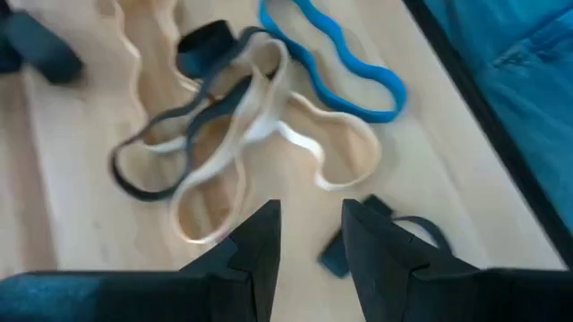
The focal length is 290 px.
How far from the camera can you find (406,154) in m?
0.219

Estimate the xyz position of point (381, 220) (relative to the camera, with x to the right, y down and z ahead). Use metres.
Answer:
(0.028, 0.017, 0.086)

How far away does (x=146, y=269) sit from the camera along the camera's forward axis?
17.2 cm

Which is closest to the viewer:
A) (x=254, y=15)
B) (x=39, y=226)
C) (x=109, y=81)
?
(x=39, y=226)

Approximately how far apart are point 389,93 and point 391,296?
0.642 ft

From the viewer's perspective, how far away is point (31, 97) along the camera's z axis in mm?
194

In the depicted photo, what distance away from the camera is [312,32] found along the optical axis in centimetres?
24.2

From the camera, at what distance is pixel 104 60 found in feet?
0.688

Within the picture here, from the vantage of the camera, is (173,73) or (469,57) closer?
(173,73)

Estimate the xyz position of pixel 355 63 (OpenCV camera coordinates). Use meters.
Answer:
(0.053, -0.079, 0.229)

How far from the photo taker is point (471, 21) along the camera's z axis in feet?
0.869

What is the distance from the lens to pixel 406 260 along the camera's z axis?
6.3 cm

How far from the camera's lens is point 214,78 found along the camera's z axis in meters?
0.189

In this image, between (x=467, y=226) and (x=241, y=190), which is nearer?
(x=241, y=190)

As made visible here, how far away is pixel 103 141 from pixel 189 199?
7.1 centimetres

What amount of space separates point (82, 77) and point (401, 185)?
24.1cm

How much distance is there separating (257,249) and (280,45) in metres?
0.170

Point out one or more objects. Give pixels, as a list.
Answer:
- blue band (331, 62)
- dark band (423, 223)
